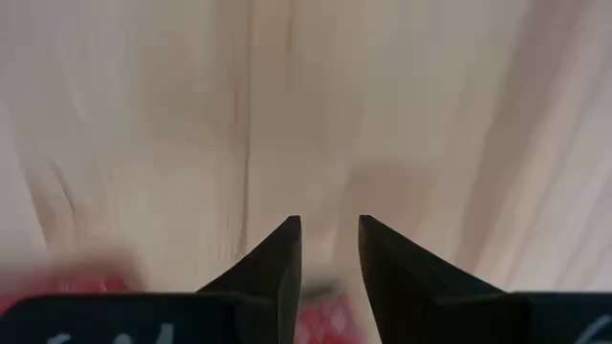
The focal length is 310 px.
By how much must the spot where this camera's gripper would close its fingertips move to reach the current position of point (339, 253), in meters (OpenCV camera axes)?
(0.009, 0.026, 0.063)

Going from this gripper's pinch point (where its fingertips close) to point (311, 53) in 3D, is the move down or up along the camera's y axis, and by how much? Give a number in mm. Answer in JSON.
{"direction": "up", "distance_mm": 68}

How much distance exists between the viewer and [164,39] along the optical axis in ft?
0.385

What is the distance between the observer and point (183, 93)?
12.6 cm

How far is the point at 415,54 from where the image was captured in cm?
13.4

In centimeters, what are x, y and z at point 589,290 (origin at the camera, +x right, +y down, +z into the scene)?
(20.9, 8.5, 22.4)

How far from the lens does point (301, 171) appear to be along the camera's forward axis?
0.148 meters

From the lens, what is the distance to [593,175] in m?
0.178

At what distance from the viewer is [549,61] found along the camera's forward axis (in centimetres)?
14.4

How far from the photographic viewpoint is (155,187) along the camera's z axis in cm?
14.1

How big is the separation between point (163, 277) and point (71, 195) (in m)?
0.059

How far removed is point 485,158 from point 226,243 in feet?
0.466

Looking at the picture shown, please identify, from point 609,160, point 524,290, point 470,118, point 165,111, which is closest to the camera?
point 165,111

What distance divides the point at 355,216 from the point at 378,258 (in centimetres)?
8.0

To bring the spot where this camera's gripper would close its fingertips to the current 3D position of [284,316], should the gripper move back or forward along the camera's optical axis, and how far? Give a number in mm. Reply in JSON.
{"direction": "back", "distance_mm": 45}

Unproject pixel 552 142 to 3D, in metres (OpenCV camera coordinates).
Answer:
(0.133, -0.017, 0.164)

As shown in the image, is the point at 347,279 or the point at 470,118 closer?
the point at 470,118

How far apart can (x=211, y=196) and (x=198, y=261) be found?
3.9 cm

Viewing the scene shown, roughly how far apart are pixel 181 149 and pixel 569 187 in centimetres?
21.5

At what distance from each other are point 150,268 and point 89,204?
4.4 cm

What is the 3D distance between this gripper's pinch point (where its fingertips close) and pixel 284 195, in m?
0.048

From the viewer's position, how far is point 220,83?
12.7 centimetres

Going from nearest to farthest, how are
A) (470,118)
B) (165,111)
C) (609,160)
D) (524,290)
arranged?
(165,111) < (470,118) < (609,160) < (524,290)

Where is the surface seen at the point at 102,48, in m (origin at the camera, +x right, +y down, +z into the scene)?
(-0.076, -0.047, 0.115)

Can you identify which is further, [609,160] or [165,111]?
[609,160]

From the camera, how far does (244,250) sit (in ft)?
0.533

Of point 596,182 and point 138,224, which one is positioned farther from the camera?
point 596,182
